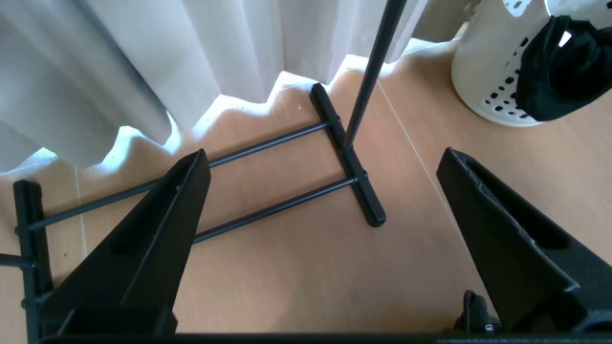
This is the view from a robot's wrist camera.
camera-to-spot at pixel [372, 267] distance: 72.5 cm
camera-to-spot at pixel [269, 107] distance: 87.3 cm
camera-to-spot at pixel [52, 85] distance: 57.8 cm
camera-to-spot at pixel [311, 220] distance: 76.2 cm
